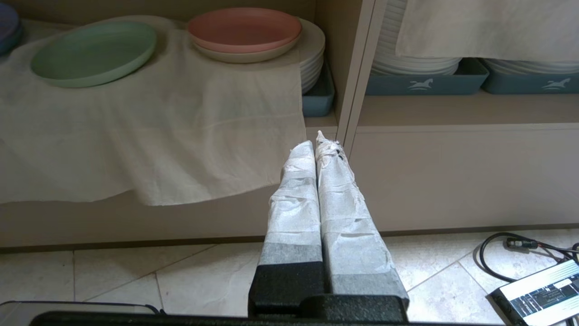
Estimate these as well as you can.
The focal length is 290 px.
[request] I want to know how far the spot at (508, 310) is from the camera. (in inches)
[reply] Around 24.9 in.
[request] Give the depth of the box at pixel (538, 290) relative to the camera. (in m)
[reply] The box at pixel (538, 290) sits about 0.643 m away.
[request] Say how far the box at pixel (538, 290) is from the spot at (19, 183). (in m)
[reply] About 1.058 m, straight-line.
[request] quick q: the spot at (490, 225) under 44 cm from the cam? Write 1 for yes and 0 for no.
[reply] 0
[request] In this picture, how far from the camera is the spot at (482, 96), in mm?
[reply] The spot at (482, 96) sits about 544 mm away.
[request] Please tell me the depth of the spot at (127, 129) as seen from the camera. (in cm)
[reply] Maybe 45.0 cm.
